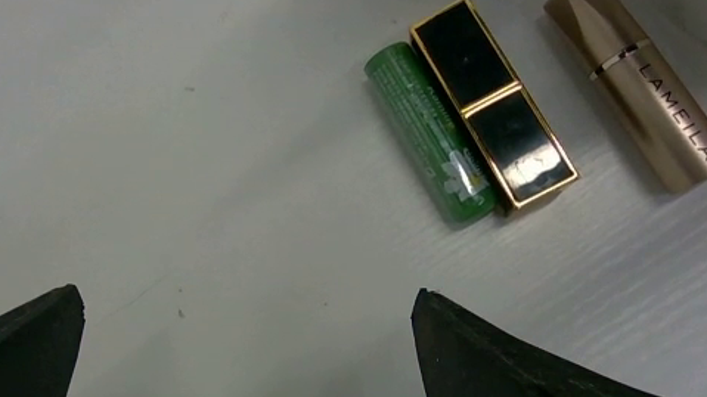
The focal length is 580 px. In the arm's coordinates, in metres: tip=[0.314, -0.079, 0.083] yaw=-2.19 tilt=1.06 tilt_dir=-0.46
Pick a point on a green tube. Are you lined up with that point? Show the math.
Green tube: pixel (436, 143)
Going straight down, the gripper lands at: (309, 310)
Gap right in the picture ≈ 0.050 m
Gap up in the picture ≈ 0.056 m
Picture right, in the arm's axes = (cos(yaw), sin(yaw)) = (cos(-2.19), sin(-2.19)) = (-0.580, -0.814)
Picture up, in the arm's axes = (-sin(yaw), cos(yaw)) = (0.814, -0.580)
Move = gap right · picture right + gap up · picture up = 0.050 · (-0.580, -0.814) + 0.056 · (0.814, -0.580) = (0.017, -0.073) m
Goal = tip + move = (0.314, -0.079) + (0.017, -0.073) = (0.331, -0.152) m
Length of the move = √(0.017² + (-0.073)²) = 0.075 m
Lined up (within 0.02 m)? 0.075 ≥ 0.02, so no
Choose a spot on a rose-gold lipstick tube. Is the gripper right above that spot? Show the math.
Rose-gold lipstick tube: pixel (659, 111)
Going straight down, the gripper lands at: (309, 310)
Gap right in the picture ≈ 0.120 m
Gap up in the picture ≈ 0.061 m
Picture right, in the arm's axes = (cos(yaw), sin(yaw)) = (cos(-2.19), sin(-2.19)) = (-0.580, -0.814)
Picture up, in the arm's axes = (-sin(yaw), cos(yaw)) = (0.814, -0.580)
Move = gap right · picture right + gap up · picture up = 0.120 · (-0.580, -0.814) + 0.061 · (0.814, -0.580) = (-0.020, -0.133) m
Goal = tip + move = (0.314, -0.079) + (-0.020, -0.133) = (0.294, -0.212) m
Length of the move = √((-0.020)² + (-0.133)²) = 0.134 m
Lined up (within 0.02 m)? 0.134 ≥ 0.02, so no
